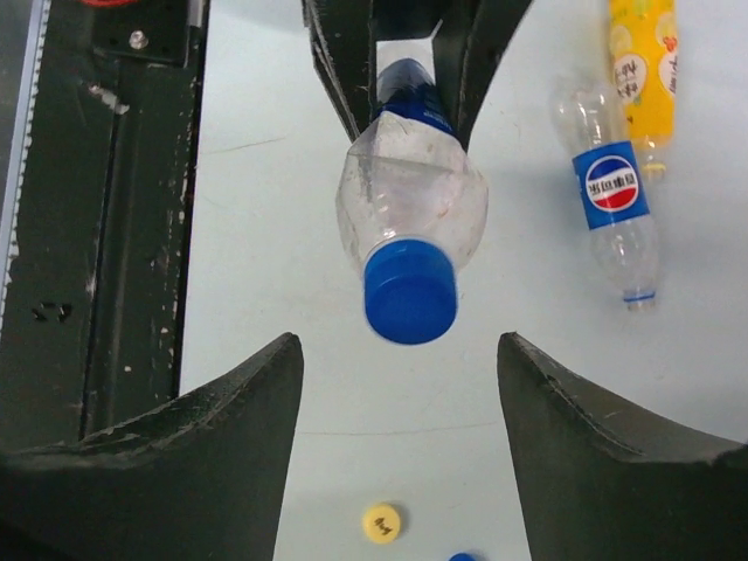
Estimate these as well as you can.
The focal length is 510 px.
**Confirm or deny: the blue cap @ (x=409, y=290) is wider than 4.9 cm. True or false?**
false

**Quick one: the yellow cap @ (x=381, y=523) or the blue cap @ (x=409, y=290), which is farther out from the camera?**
yellow cap

